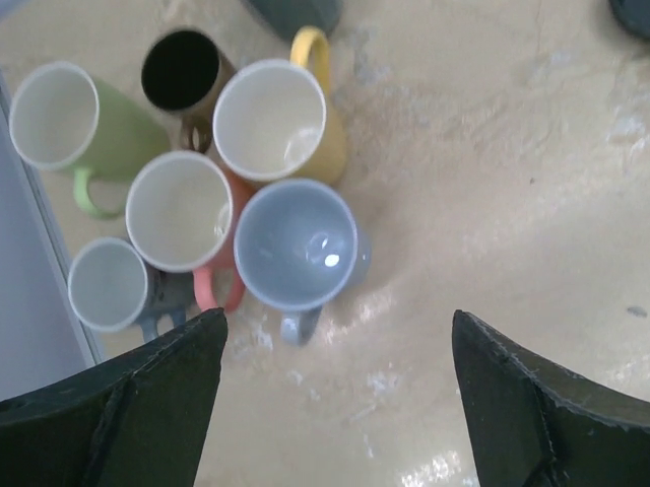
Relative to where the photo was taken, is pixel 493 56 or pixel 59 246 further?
pixel 59 246

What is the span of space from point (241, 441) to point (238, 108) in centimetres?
27.9

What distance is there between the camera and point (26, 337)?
0.440 m

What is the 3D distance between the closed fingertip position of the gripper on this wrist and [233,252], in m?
0.173

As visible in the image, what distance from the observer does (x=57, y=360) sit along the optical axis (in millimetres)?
453

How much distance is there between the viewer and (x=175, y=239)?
324 mm

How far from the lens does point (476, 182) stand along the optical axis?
34.9 cm

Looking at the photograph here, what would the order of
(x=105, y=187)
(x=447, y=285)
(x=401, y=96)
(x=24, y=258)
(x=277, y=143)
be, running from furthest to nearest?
(x=24, y=258)
(x=105, y=187)
(x=401, y=96)
(x=447, y=285)
(x=277, y=143)

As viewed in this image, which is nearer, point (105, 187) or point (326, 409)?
point (326, 409)

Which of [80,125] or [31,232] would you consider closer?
[80,125]

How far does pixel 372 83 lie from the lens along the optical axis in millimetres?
383

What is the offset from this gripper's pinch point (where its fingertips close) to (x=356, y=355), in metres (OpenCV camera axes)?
(0.022, 0.068, 0.216)

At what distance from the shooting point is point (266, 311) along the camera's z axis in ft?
1.282

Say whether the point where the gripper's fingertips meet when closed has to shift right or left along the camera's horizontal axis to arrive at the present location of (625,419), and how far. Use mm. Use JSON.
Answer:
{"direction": "right", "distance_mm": 37}

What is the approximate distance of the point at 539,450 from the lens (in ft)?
0.241

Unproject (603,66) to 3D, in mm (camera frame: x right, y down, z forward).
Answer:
(223, -142, 329)

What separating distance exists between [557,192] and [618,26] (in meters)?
0.142

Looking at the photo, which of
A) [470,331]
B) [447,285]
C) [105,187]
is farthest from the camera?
[105,187]

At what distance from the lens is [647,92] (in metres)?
0.318

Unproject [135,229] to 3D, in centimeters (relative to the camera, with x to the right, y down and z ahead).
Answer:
(-13.0, -0.9, 31.4)

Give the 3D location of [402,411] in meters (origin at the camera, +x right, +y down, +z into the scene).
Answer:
(0.064, 0.137, 0.349)

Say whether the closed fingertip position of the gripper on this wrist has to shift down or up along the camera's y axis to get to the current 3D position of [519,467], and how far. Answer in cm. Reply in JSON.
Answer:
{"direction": "down", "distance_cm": 1.9}

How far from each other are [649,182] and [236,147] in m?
0.310

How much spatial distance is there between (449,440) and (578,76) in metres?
0.310

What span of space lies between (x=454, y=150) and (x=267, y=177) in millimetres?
164

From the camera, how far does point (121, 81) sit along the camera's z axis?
1.507 ft

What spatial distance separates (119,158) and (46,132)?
0.058 m
